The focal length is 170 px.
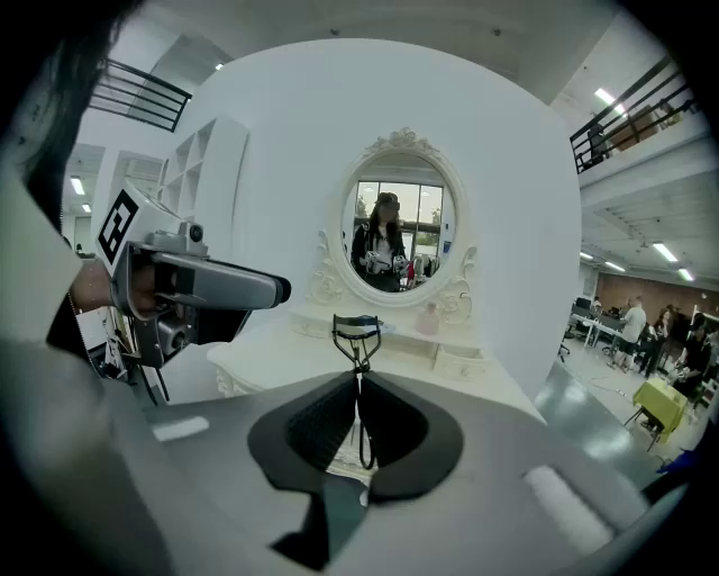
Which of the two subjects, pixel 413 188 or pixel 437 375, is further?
pixel 413 188

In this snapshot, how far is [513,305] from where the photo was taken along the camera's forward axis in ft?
1.781

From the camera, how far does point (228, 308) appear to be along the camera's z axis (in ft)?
0.343

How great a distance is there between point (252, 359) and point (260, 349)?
0.195ft

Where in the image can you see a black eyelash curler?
[356,333]

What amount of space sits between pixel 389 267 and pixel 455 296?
280 mm

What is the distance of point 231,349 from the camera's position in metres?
0.465

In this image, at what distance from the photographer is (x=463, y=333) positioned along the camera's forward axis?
57.4cm

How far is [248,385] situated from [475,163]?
1031 mm

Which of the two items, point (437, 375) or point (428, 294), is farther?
point (428, 294)

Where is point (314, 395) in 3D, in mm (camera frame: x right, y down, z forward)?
(-23, 52, 73)

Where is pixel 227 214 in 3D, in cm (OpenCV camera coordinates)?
(-81.1, -44.6, 83.5)

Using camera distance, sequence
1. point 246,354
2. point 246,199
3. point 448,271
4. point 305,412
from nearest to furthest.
point 305,412, point 246,354, point 448,271, point 246,199

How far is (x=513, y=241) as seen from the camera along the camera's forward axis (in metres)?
0.509

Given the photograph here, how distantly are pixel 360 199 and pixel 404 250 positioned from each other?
281mm

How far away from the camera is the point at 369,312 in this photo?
679mm

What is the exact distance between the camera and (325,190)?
674mm

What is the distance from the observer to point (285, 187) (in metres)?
0.744
